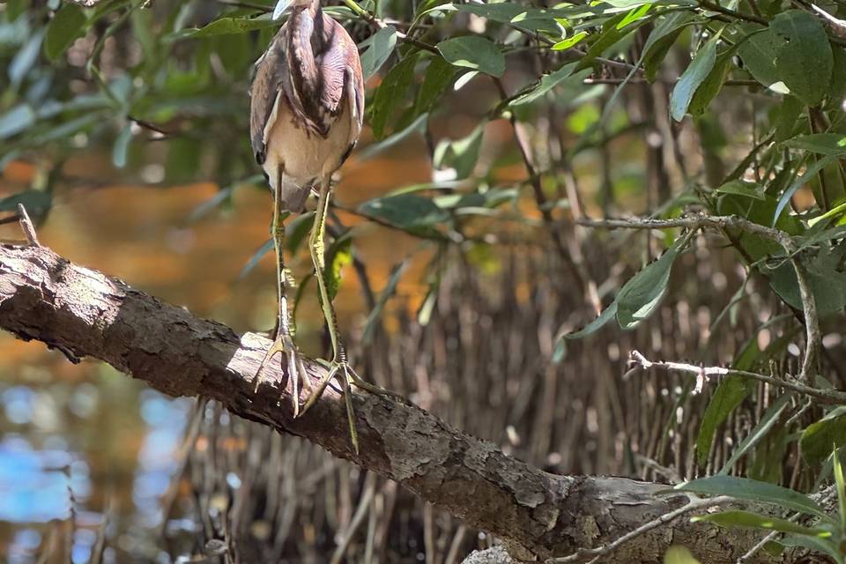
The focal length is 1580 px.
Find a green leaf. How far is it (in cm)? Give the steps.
Location: (754, 492)
Opposite edges: (675, 486), (825, 511)
Size in the image = sqrt((825 - 675)^2 + (511 - 486)^2) = 152 px
True size: about 12.7 cm
Distance from the camera = focal length * true size / size in the image = 1580 * 12.7 / 152 = 132.0 cm
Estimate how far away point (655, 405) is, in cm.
201.7
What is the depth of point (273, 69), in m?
1.503
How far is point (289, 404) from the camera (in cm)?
147.0
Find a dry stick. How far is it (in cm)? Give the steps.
Location: (755, 230)
Opposite edges: (579, 219), (819, 318)
Size in the image = sqrt((819 - 579)^2 + (318 - 219)^2) = 260 px
True size: about 23.5 cm
Distance from the camera = focal length * true size / size in the image = 1580 * 23.5 / 260 = 142.8 cm
